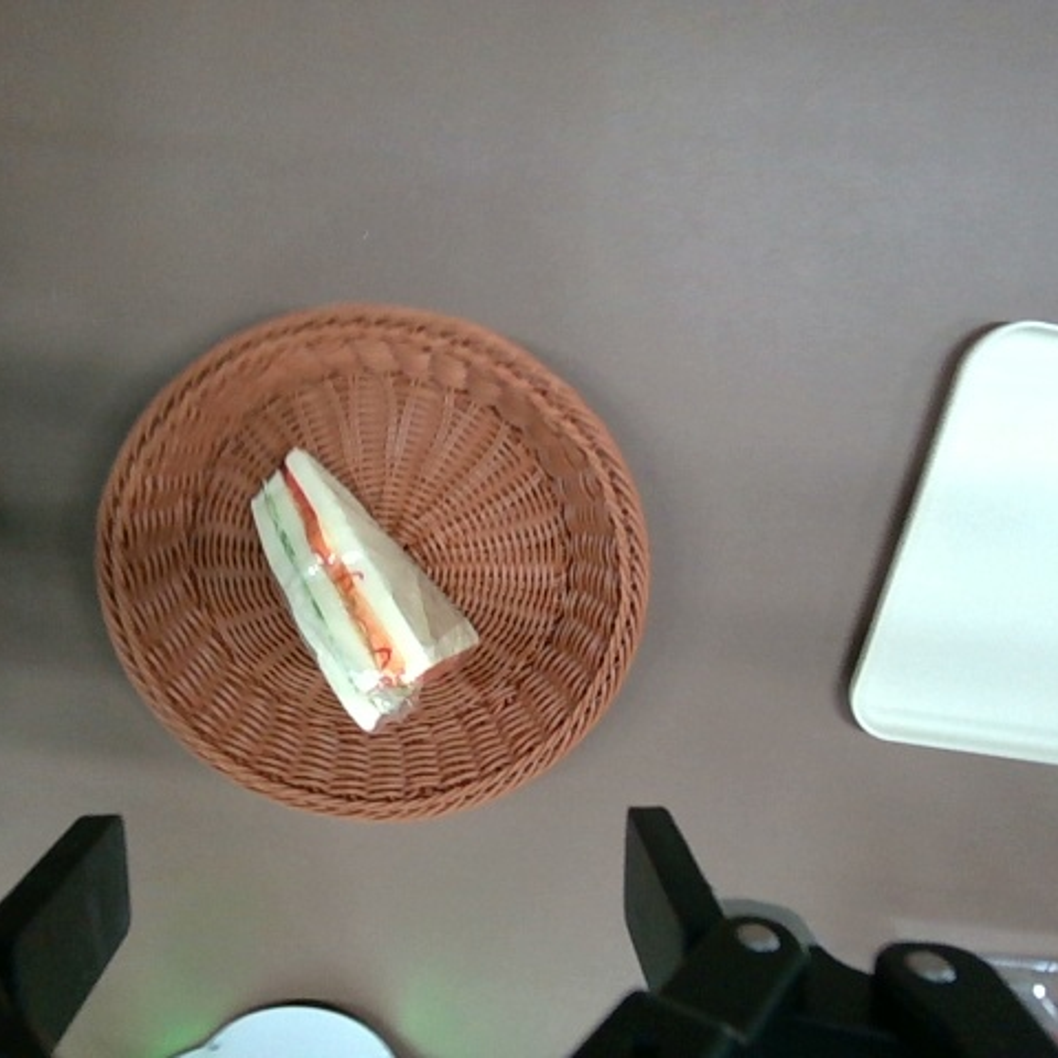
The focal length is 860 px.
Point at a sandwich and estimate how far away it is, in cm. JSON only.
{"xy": [353, 589], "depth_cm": 41.7}
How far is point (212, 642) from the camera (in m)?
0.508
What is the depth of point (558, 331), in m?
0.469
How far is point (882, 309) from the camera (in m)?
0.470
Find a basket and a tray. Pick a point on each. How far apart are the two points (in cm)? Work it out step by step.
Basket: pixel (525, 439), depth ≈ 47.4 cm
Tray: pixel (1054, 554), depth ≈ 51.8 cm
Difference across the image ≈ 33.1 cm
Depth difference = 51.8 − 47.4 = 4.4 cm
Total distance = √(difference across the image² + depth difference²) = √(33.1² + 4.4²) = 33.4 cm
